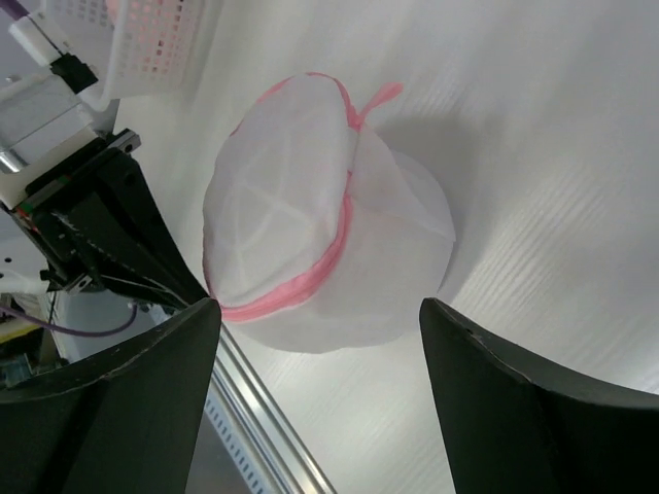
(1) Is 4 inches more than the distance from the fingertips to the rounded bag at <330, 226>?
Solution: Yes.
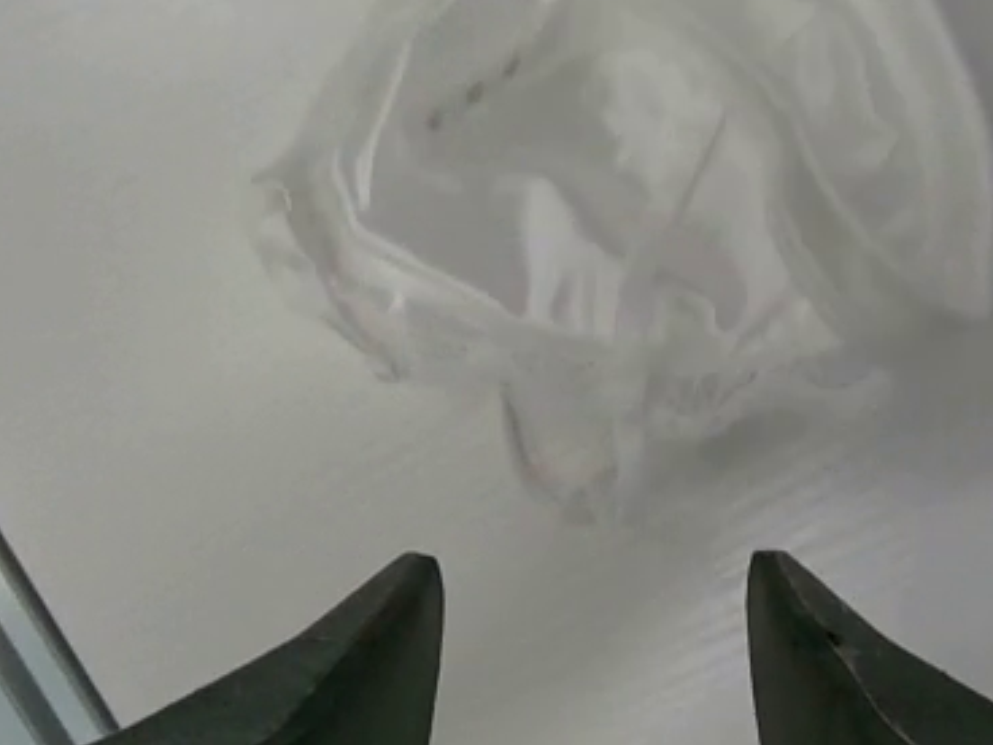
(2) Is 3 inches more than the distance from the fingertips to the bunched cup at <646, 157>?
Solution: No.
